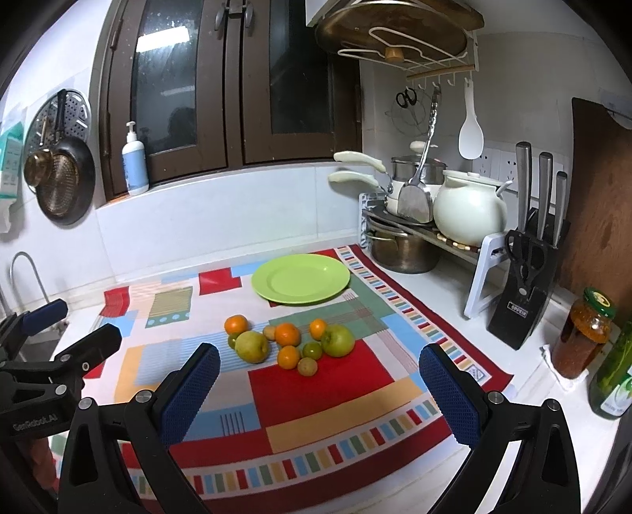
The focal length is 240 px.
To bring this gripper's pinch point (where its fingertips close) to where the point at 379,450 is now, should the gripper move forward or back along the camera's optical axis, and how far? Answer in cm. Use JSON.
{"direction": "forward", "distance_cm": 8.4}

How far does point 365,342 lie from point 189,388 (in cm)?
33.5

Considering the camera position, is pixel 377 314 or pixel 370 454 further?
pixel 377 314

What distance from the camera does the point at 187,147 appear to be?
49.6 centimetres

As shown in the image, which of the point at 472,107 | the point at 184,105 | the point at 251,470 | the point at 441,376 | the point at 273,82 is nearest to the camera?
the point at 441,376

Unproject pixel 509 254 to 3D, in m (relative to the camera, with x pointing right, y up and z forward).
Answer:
(0.283, 0.026, 0.282)

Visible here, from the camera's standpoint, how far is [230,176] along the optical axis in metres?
0.517

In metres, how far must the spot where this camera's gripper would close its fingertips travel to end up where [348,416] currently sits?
0.194

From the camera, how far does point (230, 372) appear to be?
322 millimetres

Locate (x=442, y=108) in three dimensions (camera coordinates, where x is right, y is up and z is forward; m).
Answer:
(0.313, 0.414, 0.460)

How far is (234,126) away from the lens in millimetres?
519

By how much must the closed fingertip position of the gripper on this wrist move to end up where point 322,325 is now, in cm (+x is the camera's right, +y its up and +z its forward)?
(0.4, -4.9, 24.7)

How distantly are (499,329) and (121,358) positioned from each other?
694 millimetres

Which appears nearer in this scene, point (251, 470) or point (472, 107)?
point (251, 470)

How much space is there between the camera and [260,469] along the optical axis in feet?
0.635

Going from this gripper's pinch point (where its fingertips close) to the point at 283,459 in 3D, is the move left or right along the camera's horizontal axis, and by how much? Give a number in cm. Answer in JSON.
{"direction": "left", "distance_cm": 4.1}

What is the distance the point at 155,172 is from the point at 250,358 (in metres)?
0.524

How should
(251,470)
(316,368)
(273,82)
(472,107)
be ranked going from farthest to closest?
(273,82), (472,107), (316,368), (251,470)

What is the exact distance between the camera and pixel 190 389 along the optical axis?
7.6cm

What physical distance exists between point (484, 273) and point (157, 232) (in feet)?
2.295

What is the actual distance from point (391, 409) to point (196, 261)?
544mm

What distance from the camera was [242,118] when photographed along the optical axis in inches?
20.54

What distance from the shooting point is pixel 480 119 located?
1.342 feet

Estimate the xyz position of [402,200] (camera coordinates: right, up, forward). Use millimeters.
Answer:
(186, 159, 506)

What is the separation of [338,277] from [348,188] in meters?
0.270

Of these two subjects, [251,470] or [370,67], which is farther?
[370,67]

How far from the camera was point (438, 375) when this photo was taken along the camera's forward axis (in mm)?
86
